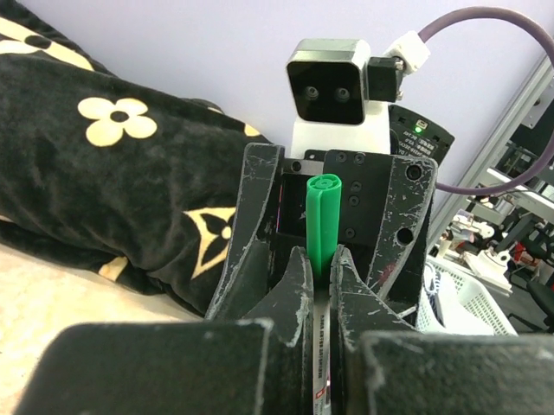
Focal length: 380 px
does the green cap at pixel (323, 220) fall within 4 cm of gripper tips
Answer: yes
